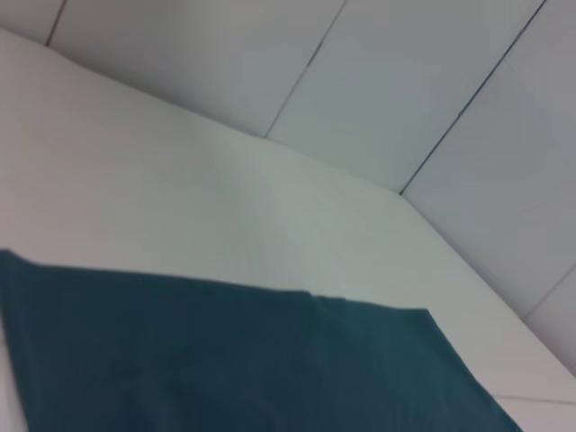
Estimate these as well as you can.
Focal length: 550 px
Q: How far away from the viewer does pixel (400, 356) sit? Measure in m. A rough figure will do. Number only.
A: 0.60
Q: Now determine: pixel (168, 393) or pixel (438, 70), which is farther from the camera?
A: pixel (438, 70)
Q: How far into the scene is the pale panelled wall at (406, 81), counting from the camera? Measure in m. A rough figure will do. Number only.
A: 1.06
Q: Camera-to-pixel (492, 267) range? Measure in m. A rough figure will do. Number only.
A: 1.06
Q: Which of pixel (488, 359) and pixel (366, 112) is at the front, depth-wise?
A: pixel (488, 359)
Q: How much distance lies between the pale panelled wall at (406, 81) and pixel (348, 201), point to point? Measure in m. A rough figure will do. Number only.
A: 0.27
Q: camera to pixel (348, 201) distance pls
Measure in m. A rough figure will do. Number only.
A: 0.99
